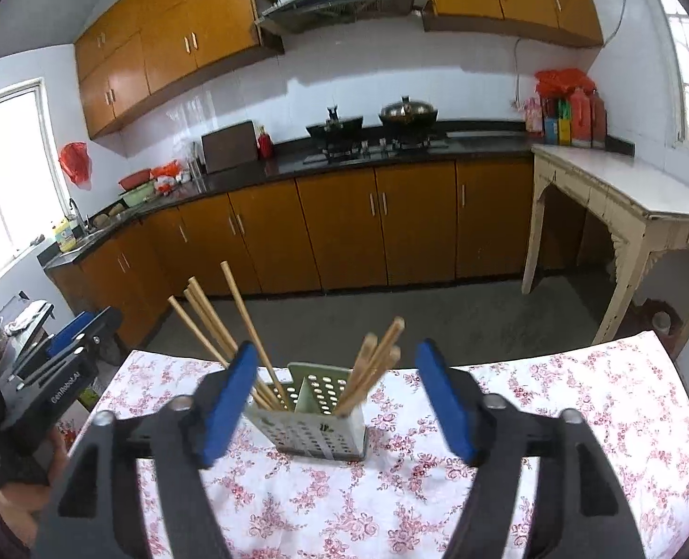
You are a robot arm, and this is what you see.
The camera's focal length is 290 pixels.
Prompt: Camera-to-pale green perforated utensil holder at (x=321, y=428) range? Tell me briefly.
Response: Its depth is about 28 centimeters.

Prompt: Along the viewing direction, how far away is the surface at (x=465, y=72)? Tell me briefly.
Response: Somewhere near 134 centimeters.

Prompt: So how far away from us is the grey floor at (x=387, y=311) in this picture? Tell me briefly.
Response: Roughly 154 centimeters from the viewpoint.

